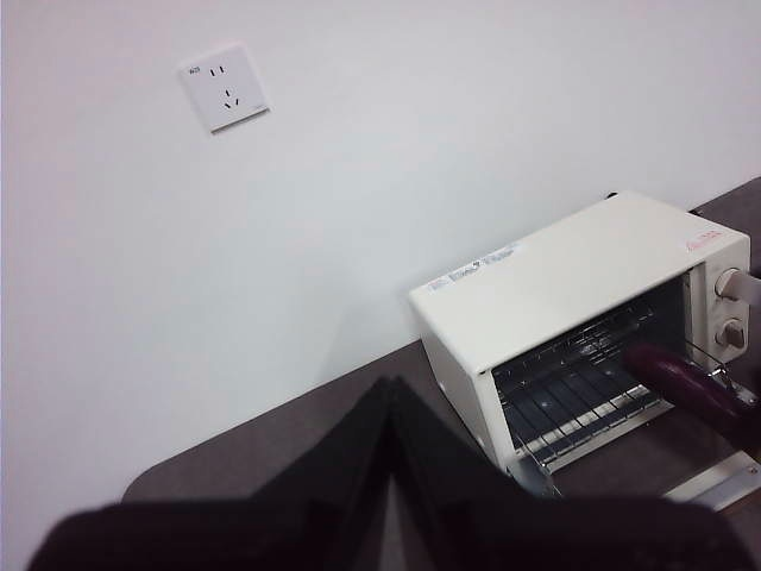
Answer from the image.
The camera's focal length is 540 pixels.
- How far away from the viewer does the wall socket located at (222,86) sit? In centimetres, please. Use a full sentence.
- In this image, the depth of the wall socket located at (222,86) is roughly 72.0cm.
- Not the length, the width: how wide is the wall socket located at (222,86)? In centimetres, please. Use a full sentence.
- The real-world width of the wall socket located at (222,86) is close to 8.6cm.
